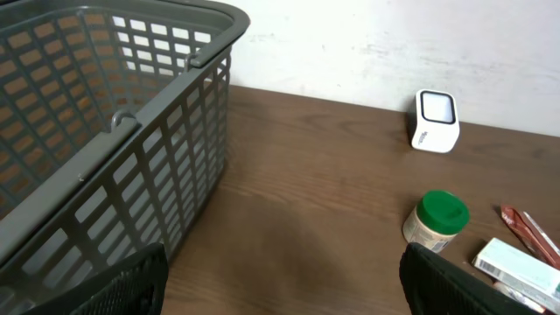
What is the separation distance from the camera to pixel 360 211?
0.49 m

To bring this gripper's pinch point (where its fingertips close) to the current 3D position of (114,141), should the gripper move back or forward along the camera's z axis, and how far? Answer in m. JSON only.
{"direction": "forward", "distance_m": 0.081}

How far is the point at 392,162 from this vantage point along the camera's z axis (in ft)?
1.92

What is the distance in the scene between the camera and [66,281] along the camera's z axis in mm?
191

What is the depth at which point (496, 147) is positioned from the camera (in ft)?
2.10

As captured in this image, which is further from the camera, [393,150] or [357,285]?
[393,150]

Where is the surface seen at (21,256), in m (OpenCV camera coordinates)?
(-0.138, 0.052, 0.149)

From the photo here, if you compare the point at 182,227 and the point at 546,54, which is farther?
the point at 546,54

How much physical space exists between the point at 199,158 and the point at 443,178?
470 millimetres

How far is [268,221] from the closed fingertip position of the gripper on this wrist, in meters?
0.38

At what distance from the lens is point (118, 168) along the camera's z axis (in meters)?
0.21

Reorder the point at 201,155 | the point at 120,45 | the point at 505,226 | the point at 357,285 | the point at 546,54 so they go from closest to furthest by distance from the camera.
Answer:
the point at 201,155 → the point at 357,285 → the point at 120,45 → the point at 505,226 → the point at 546,54

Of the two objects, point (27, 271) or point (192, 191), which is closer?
point (27, 271)

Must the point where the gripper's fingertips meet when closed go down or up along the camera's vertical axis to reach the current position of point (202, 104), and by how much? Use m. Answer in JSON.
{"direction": "up", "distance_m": 0.094}

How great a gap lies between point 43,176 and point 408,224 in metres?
0.56

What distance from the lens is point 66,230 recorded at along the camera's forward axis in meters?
0.18

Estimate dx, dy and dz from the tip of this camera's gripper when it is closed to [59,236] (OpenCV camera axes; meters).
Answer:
(-0.137, 0.015, 0.078)

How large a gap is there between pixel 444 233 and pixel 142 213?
15.13 inches

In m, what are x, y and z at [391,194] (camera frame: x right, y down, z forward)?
(0.201, 0.068, 0.523)

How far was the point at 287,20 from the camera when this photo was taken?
63.1cm

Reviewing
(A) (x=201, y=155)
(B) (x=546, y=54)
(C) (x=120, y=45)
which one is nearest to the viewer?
(A) (x=201, y=155)

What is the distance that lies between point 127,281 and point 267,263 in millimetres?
361

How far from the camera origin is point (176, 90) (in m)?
0.24

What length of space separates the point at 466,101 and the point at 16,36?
83.8cm

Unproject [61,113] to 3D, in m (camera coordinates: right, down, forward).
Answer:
(-0.335, -0.067, 0.426)

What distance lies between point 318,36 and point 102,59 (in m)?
0.43

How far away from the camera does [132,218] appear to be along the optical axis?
0.25 meters
